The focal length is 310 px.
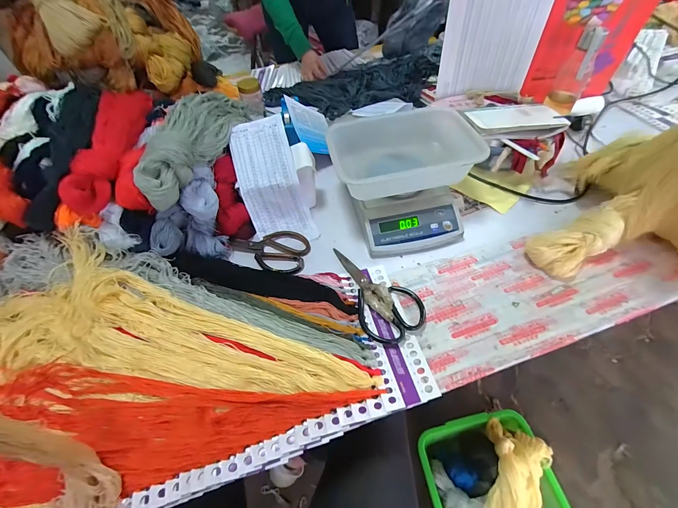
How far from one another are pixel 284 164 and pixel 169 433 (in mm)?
483

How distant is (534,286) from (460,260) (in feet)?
0.420

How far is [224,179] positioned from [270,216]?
115 millimetres

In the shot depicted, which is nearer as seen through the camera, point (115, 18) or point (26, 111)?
point (26, 111)

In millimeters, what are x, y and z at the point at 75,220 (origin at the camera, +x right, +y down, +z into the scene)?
(-414, -53, 482)

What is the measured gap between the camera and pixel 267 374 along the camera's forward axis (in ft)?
1.408

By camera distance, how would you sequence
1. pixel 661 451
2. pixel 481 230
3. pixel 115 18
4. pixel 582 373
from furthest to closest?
pixel 582 373
pixel 661 451
pixel 115 18
pixel 481 230

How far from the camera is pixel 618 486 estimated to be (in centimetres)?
87.3

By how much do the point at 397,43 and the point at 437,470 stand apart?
1315 mm

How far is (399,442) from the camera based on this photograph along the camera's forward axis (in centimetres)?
55.0

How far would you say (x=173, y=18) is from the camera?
2.760 feet

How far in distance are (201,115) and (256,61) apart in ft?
6.580

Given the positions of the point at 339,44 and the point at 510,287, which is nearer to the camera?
the point at 510,287

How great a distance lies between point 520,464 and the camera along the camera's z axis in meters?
0.757

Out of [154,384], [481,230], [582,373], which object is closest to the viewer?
[154,384]

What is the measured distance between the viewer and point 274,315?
490mm

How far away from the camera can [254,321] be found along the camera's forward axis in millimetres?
474

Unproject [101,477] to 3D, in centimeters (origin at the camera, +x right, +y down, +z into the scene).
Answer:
(-28.3, 26.6, 36.5)

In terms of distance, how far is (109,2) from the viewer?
68.9 centimetres

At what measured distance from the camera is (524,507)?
27.96 inches

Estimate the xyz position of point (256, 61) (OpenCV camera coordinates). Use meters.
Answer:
(-0.598, -1.397, 2.228)

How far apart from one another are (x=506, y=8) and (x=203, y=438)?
0.986 meters

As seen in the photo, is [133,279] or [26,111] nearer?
[133,279]
